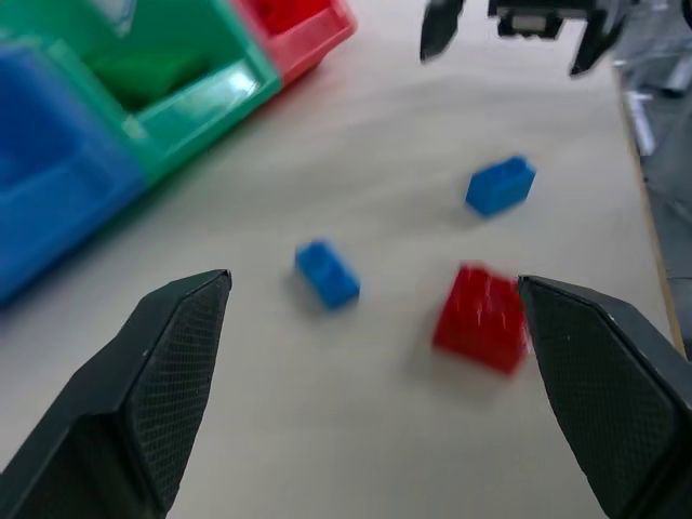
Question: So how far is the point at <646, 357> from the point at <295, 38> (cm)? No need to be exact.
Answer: My estimate is 30 cm.

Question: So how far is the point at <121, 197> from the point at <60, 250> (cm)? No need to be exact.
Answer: My estimate is 3 cm.

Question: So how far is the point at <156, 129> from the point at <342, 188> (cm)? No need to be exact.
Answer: My estimate is 10 cm.

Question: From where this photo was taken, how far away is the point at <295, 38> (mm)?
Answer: Somewhere near 300 mm.

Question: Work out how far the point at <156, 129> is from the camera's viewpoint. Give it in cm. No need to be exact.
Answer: I'd say 21 cm.

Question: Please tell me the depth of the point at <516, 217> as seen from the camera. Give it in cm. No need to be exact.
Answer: 22 cm.

